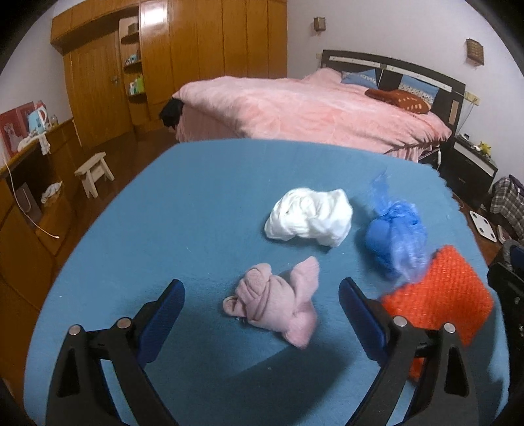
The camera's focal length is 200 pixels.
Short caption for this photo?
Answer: Crumpled items on a table in a bedroom
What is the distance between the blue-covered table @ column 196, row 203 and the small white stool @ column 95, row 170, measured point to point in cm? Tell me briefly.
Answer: I'd say 158.9 centimeters.
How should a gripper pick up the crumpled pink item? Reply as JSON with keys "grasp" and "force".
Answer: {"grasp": "pinch the bunched middle from above", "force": "gentle"}
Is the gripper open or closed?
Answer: Open
